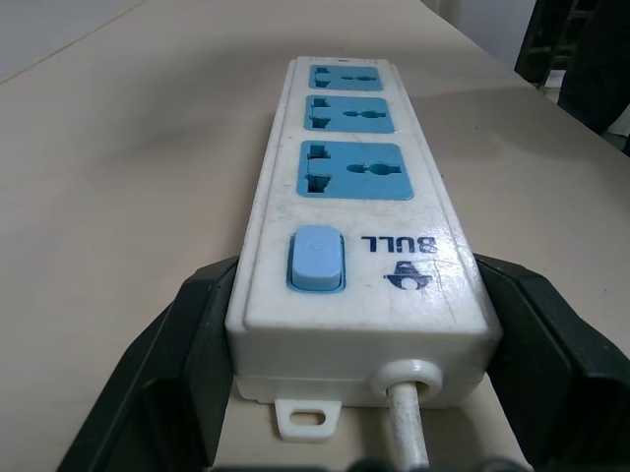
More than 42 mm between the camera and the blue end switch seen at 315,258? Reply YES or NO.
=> YES
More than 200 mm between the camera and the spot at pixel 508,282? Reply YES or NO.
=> NO
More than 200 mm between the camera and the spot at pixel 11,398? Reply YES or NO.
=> NO
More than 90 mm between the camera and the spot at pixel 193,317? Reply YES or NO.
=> NO
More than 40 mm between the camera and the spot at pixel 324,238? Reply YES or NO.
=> YES
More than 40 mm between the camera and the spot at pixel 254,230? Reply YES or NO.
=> YES
